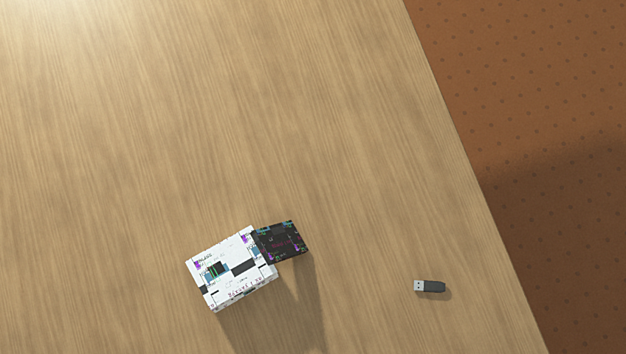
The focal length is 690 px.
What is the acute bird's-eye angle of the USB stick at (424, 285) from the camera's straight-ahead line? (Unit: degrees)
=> 89
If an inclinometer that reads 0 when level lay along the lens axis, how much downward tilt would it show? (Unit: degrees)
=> 74
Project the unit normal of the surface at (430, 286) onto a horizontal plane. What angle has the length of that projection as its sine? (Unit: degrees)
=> 2
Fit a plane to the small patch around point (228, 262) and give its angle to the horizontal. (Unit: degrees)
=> 0
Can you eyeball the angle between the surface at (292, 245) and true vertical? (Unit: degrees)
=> 42
